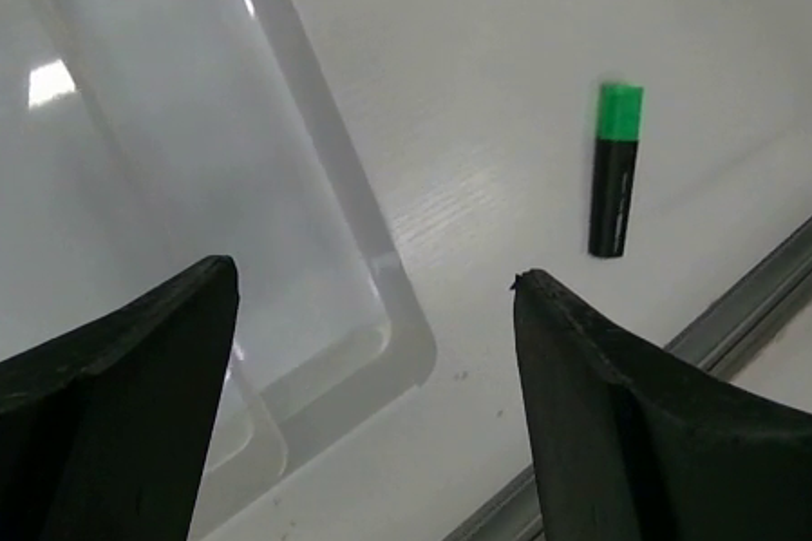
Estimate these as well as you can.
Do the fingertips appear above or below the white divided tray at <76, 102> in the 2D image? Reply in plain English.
In the 2D image, the fingertips are below the white divided tray at <76, 102>.
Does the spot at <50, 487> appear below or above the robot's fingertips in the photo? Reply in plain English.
The spot at <50, 487> appears below the robot's fingertips in the photo.
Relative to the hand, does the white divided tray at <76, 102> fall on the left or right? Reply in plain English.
I'd say left.
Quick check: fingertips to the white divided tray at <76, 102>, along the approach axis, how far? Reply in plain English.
Estimated 4.8 inches.
